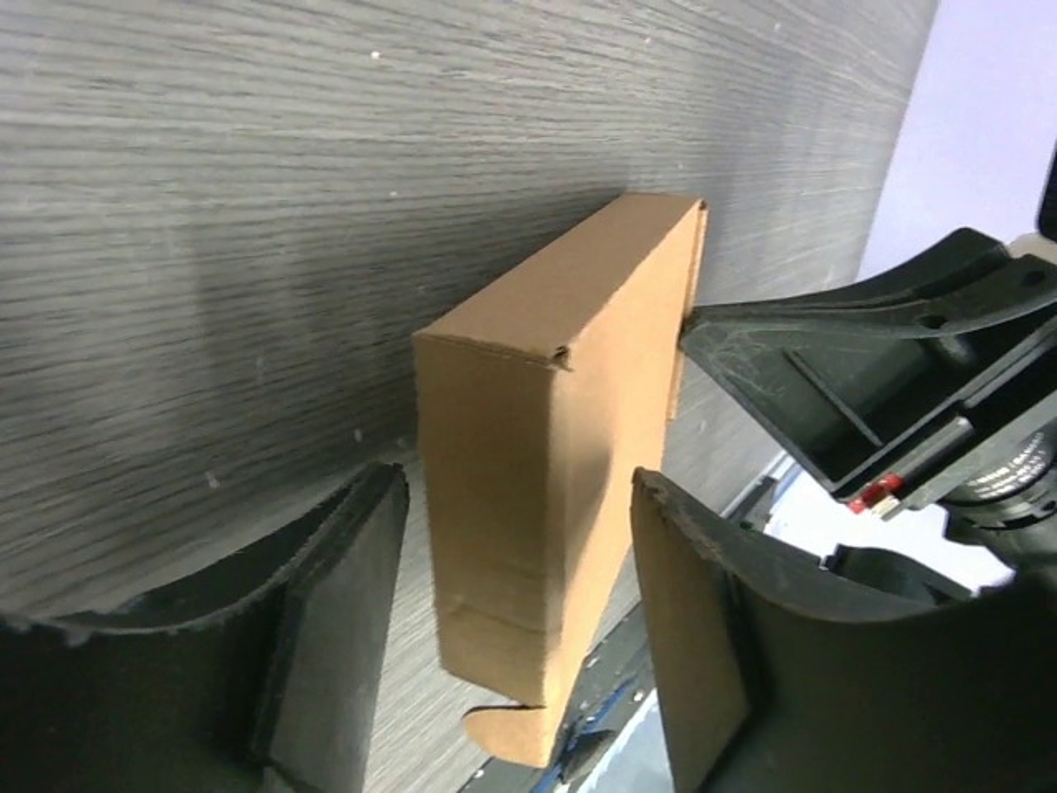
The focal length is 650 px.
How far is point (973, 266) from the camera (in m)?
0.222
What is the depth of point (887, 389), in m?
0.223
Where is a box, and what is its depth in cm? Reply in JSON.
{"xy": [549, 379], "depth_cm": 10.5}
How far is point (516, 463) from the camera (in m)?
0.115
